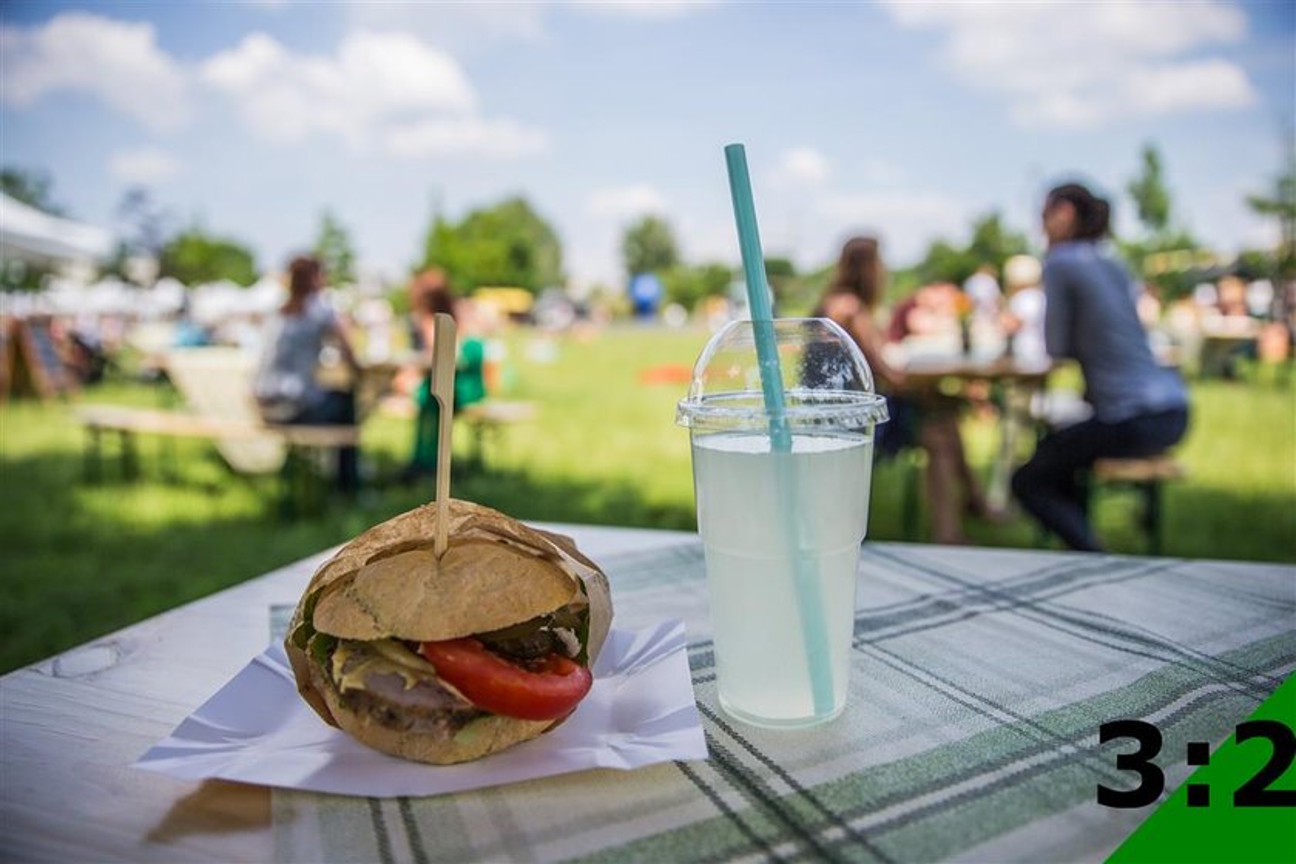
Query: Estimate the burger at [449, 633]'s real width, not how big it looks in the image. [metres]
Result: It measures about 0.123 m.
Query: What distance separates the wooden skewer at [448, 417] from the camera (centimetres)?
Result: Somewhere near 50.7 cm.
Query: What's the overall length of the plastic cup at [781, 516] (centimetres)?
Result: Estimated 16.7 cm.
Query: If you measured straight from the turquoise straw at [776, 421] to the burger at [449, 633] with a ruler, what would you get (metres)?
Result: Best guess: 0.153 m.
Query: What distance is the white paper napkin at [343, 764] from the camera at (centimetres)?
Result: It's 52.0 cm away.
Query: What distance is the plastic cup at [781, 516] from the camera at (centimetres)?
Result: Roughly 55.1 cm.
